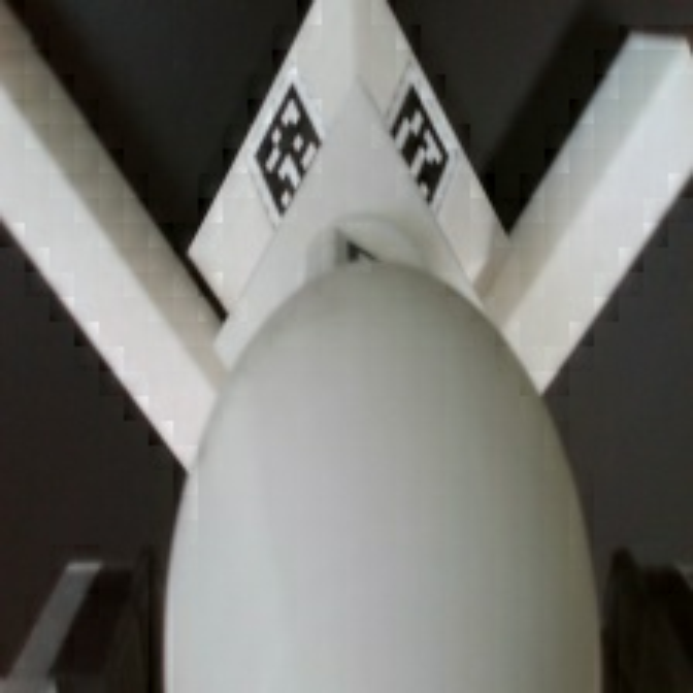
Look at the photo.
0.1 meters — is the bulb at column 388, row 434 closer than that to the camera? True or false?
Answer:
true
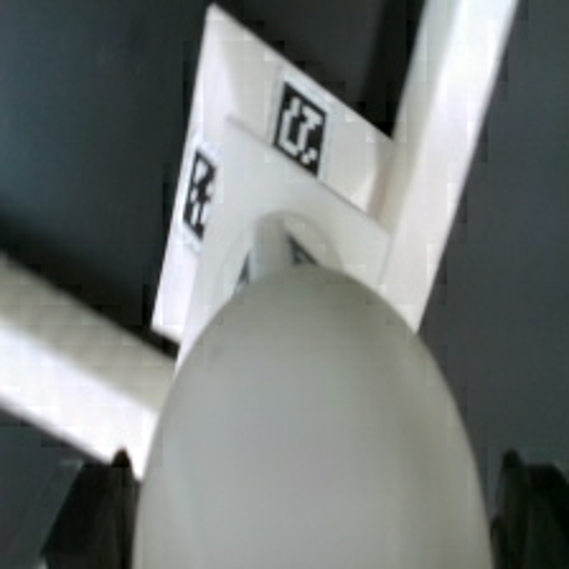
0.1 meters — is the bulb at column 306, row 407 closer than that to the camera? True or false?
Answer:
true
